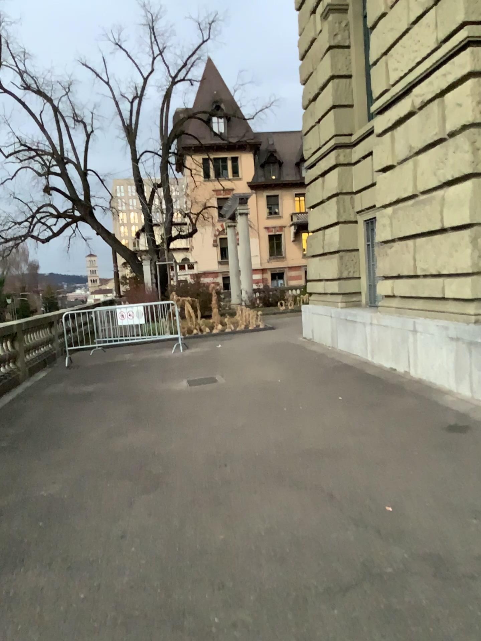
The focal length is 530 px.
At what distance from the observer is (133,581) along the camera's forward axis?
2.64 m

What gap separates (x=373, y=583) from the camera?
2406 millimetres

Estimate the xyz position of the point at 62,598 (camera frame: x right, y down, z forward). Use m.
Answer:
(-0.85, 1.37, 2.56)

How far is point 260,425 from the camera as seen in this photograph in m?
4.98

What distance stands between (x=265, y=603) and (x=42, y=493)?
2.17 meters

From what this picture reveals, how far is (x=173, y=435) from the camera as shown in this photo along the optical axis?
4.91m

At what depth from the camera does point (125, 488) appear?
381 centimetres

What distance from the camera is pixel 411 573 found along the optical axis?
8.07 feet

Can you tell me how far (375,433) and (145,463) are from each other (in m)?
1.93

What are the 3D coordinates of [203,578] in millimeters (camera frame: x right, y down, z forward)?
(-178, 1291, 2584)

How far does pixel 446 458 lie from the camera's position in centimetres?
380

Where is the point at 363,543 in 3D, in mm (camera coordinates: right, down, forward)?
(643, 1193, 2752)

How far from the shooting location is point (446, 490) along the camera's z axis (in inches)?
129

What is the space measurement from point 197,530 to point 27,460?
2.21m

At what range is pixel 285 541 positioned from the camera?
2.85 m
